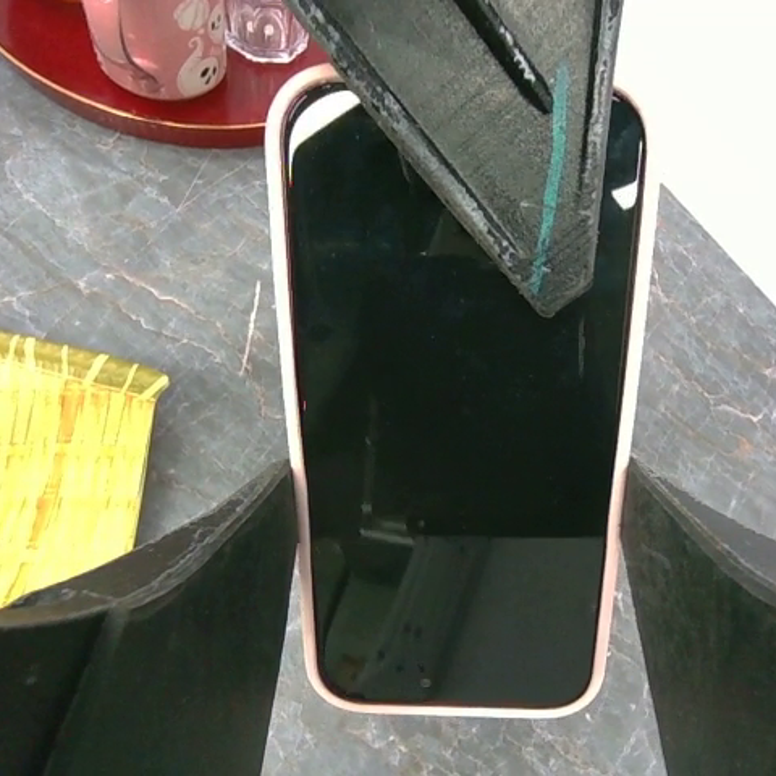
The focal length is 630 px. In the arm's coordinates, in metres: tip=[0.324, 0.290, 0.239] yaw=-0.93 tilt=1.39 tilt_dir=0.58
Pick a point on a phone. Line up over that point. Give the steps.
Phone: at (459, 421)
Spot straight below the gripper: (464, 477)
Error right in the image: about -0.007 m
Error up in the image: about 0.004 m
Image right, in the arm's axes = (cos(yaw), sin(yaw)) = (cos(-0.93), sin(-0.93)) = (0.598, -0.802)
Image up, in the arm's axes = (-sin(yaw), cos(yaw)) = (0.802, 0.598)
Move = error right * image right + error up * image up = -0.007 * (0.598, -0.802) + 0.004 * (0.802, 0.598) = (-0.001, 0.008) m
Goal = tip + move = (0.324, 0.290) + (-0.001, 0.008) = (0.323, 0.298) m
Length of the move = sqrt((-0.001)^2 + 0.008^2) = 0.008 m
Lined up already (within 0.02 m)? 0.008 < 0.02, so yes
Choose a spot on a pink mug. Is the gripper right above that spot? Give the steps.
Pink mug: at (160, 49)
Spot straight below the gripper: (464, 477)
Error right in the image: about -0.157 m
Error up in the image: about 0.335 m
Image right, in the arm's axes = (cos(yaw), sin(yaw)) = (cos(-0.93), sin(-0.93)) = (0.598, -0.802)
Image up, in the arm's axes = (-sin(yaw), cos(yaw)) = (0.802, 0.598)
Move = error right * image right + error up * image up = -0.157 * (0.598, -0.802) + 0.335 * (0.802, 0.598) = (0.175, 0.326) m
Goal = tip + move = (0.324, 0.290) + (0.175, 0.326) = (0.499, 0.616) m
Length of the move = sqrt(0.175^2 + 0.326^2) = 0.370 m
Lined up (within 0.02 m)? 0.370 >= 0.02, so no
